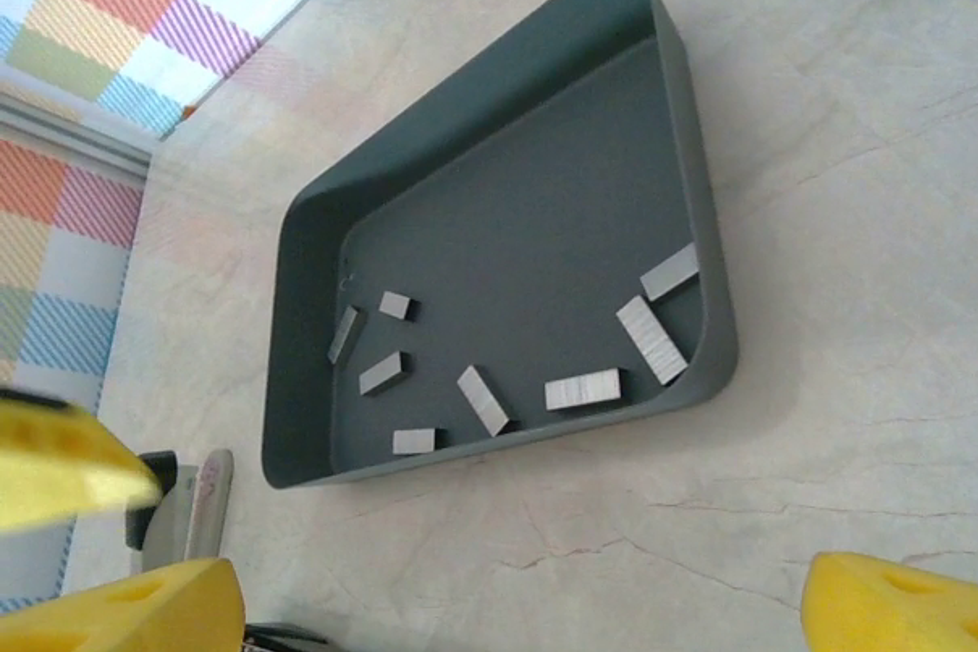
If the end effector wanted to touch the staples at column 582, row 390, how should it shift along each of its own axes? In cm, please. 2.7 centimetres to the right, 5.4 centimetres down, 15.3 centimetres forward
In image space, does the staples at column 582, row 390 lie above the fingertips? Yep
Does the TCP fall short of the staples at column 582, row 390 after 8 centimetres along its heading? Yep
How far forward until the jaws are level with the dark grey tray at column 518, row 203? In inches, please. About 9.7 inches
